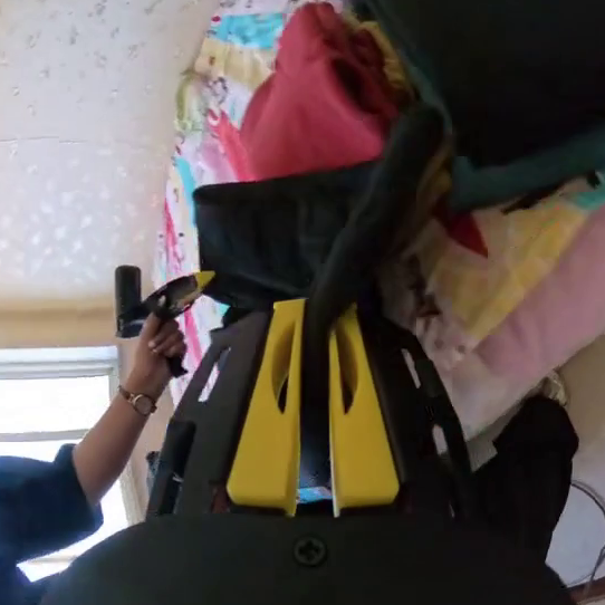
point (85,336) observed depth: 1.9 meters
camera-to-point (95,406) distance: 1.8 meters
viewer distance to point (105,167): 1.3 meters
